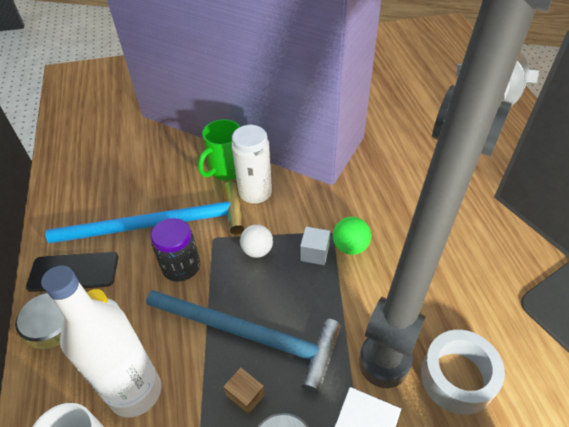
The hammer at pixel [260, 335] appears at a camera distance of 76.2 cm.
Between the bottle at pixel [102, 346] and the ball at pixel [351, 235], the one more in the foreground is the bottle.
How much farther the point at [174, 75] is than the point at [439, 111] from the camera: 49.6 cm.
